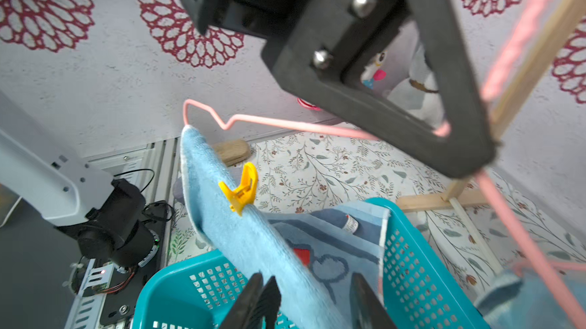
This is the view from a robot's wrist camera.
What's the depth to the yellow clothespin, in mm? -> Roughly 160 millimeters from the viewpoint.
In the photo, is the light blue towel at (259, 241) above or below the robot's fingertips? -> In the photo, the light blue towel at (259, 241) is above the robot's fingertips.
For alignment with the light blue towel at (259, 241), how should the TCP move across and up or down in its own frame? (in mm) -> Move 36 millimeters to the left and 35 millimeters down.
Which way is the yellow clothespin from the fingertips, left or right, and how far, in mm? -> Just about 48 millimeters to the left.
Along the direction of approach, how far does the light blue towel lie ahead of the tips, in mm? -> Roughly 58 millimeters ahead of the tips.
